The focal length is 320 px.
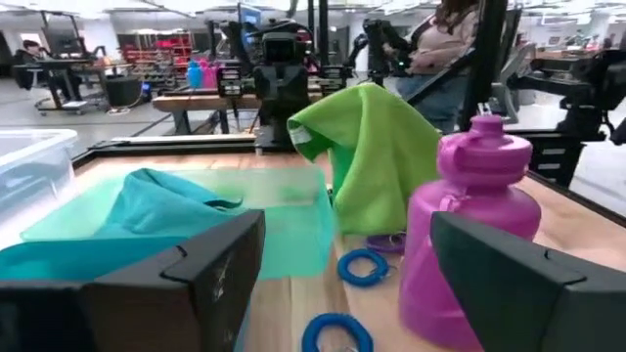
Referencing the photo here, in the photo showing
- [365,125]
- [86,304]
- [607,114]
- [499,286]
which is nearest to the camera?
[86,304]

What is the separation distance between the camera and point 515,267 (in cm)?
6.6

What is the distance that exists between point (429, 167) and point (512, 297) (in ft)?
1.069

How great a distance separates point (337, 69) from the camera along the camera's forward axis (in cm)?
58.5

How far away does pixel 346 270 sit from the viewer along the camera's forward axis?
0.334 meters

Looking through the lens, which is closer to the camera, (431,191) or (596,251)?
(431,191)

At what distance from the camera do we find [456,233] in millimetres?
88

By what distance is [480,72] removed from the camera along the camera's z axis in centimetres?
76.9

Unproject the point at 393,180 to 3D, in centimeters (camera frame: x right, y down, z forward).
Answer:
(9.2, 0.0, 37.3)

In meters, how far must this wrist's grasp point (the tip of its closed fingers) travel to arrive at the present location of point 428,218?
0.134

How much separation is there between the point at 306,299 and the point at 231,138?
54.4 centimetres

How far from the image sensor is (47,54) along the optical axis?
3.521 meters

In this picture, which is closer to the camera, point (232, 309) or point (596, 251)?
point (232, 309)

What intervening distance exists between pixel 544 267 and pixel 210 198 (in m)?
0.390

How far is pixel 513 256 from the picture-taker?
2.64 inches

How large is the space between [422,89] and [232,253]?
30.83 inches

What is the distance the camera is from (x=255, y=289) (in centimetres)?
31.8

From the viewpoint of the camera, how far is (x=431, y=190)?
0.770 feet

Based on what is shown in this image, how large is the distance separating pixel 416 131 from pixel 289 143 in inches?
15.07

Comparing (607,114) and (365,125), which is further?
(607,114)

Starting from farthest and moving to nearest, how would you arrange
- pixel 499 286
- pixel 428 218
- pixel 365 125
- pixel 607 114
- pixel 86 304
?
pixel 607 114 → pixel 365 125 → pixel 428 218 → pixel 499 286 → pixel 86 304

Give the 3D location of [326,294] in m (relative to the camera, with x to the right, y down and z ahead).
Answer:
(0.010, 0.113, 0.311)

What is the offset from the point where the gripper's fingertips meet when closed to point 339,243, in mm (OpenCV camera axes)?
(20, 60, 282)

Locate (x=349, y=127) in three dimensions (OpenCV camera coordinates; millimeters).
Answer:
(41, -64, 384)

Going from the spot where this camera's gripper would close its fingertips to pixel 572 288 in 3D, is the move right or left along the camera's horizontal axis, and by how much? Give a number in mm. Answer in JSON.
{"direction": "right", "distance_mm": 33}

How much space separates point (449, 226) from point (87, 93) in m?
4.599

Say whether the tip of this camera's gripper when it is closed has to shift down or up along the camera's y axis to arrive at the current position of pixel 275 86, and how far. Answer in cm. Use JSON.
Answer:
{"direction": "up", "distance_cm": 17.6}
